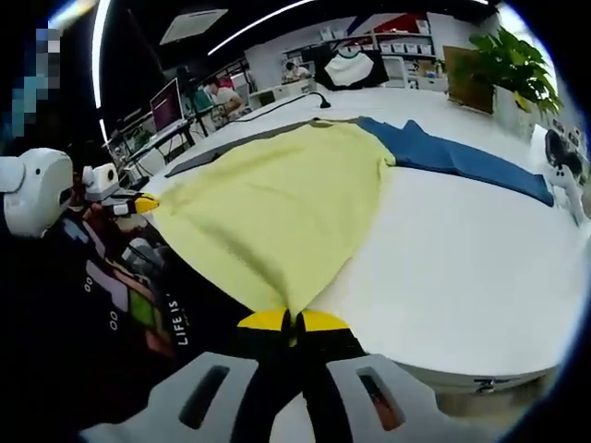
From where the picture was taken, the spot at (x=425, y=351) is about 3.1 in away.
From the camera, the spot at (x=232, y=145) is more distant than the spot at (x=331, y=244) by 13.1 in.
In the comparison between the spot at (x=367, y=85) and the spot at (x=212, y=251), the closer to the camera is the spot at (x=212, y=251).
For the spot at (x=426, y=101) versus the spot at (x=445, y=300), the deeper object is the spot at (x=426, y=101).
